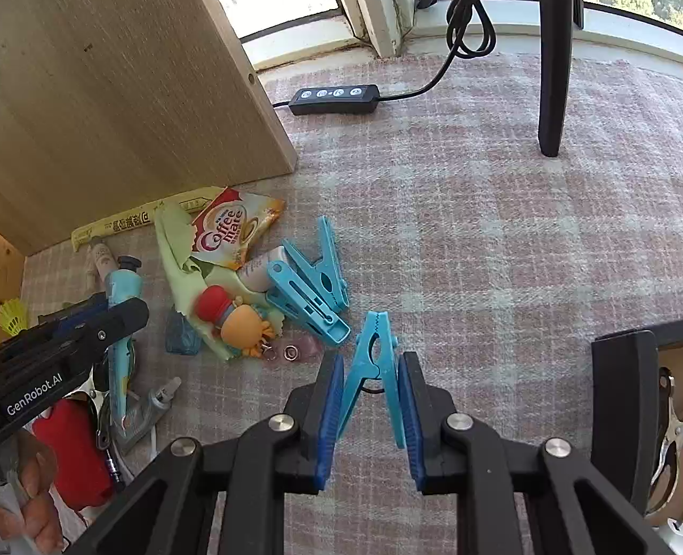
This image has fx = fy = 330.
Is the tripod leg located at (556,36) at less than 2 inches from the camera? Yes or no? No
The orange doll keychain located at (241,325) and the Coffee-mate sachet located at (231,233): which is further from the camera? The Coffee-mate sachet
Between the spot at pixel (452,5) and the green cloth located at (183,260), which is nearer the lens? The spot at pixel (452,5)
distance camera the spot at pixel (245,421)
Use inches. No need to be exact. 7 inches
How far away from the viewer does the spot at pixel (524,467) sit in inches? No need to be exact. 2 inches
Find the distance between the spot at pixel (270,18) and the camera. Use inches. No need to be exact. 9 inches
